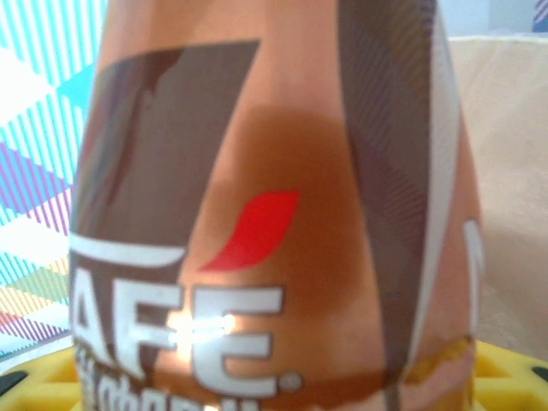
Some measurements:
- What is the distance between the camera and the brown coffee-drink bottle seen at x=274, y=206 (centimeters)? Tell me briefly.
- Looks like 4.9 centimetres.
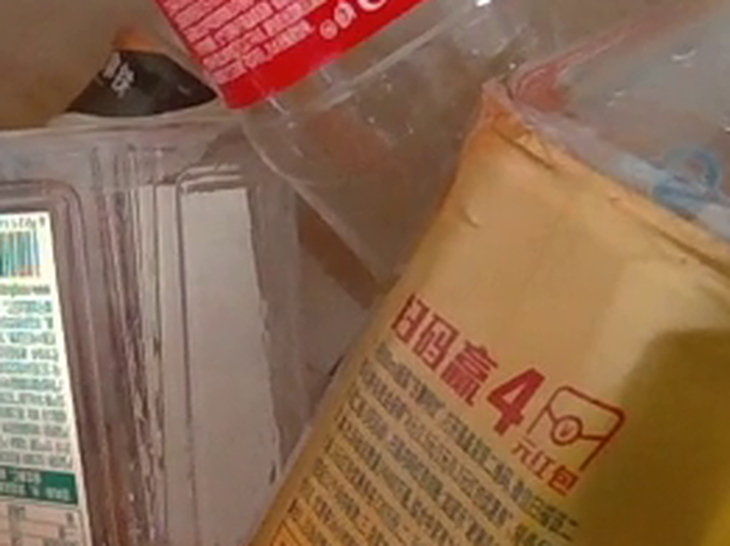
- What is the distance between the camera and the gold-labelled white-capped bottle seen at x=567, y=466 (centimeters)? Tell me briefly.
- Looks like 9.6 centimetres.
